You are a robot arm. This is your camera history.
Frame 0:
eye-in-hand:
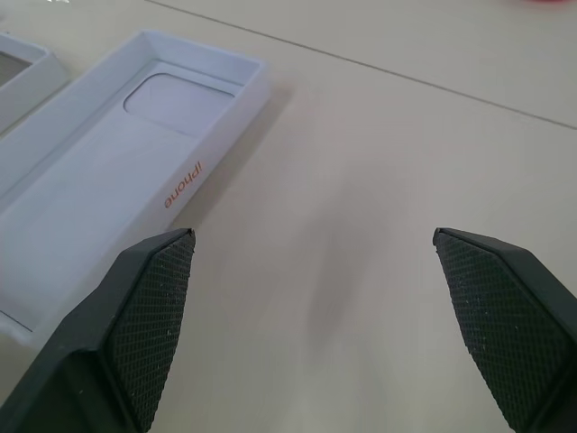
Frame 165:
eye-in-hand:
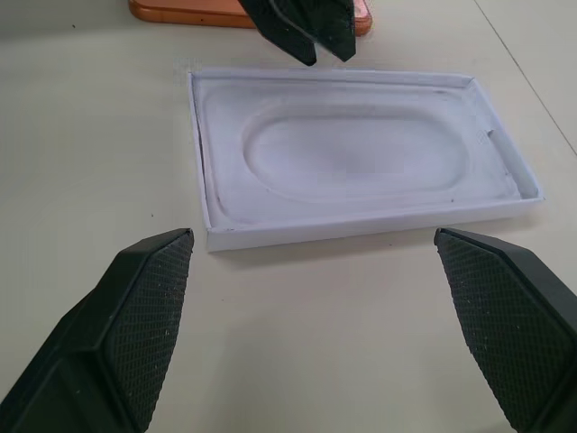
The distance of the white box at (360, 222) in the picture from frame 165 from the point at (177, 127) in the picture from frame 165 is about eleven centimetres.
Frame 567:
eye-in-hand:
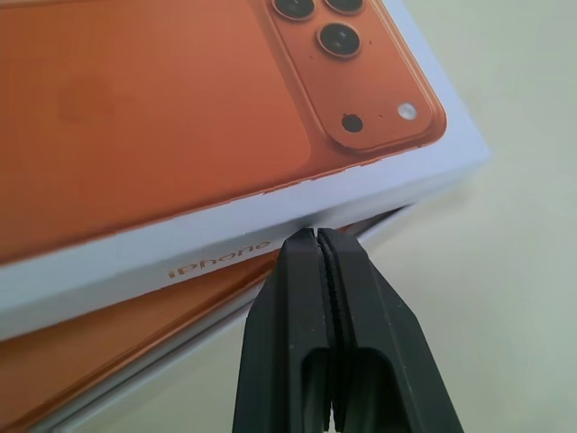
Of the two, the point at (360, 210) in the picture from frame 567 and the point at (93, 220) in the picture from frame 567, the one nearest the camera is the point at (93, 220) in the picture from frame 567.
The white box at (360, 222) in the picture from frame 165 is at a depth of seventeen centimetres.
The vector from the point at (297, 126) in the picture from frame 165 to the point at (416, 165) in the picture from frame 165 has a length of eight centimetres.
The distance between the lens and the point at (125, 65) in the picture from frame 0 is twenty-six centimetres.
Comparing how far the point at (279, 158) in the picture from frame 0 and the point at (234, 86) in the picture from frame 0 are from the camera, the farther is the point at (234, 86) in the picture from frame 0.
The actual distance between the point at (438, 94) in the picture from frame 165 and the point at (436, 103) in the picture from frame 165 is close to one centimetre.
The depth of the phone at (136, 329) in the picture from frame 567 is ten centimetres.
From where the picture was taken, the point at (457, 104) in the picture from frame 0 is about twenty-four centimetres away.
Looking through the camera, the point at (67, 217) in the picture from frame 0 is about twenty centimetres away.
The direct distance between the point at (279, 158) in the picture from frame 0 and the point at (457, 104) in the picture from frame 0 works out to thirteen centimetres.
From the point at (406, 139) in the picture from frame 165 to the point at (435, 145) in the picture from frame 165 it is two centimetres.
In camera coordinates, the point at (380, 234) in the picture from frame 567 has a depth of thirteen centimetres.
